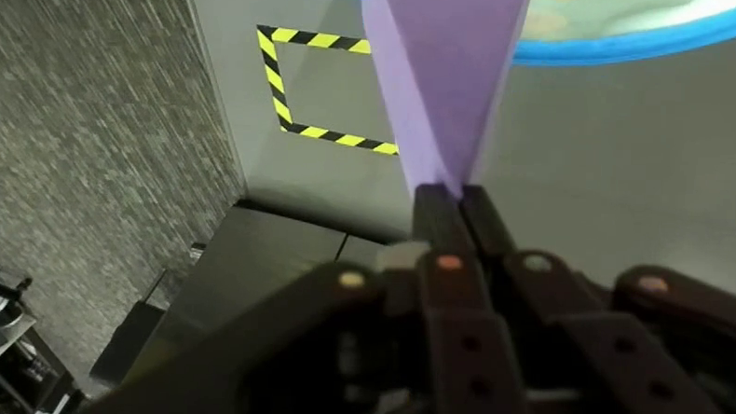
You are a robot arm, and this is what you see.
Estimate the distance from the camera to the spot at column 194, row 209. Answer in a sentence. The spot at column 194, row 209 sits about 301 centimeters away.
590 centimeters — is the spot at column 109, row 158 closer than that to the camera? yes
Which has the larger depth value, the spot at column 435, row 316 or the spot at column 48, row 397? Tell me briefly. the spot at column 48, row 397
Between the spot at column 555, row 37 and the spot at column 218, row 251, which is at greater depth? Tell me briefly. The spot at column 218, row 251, I'd say.
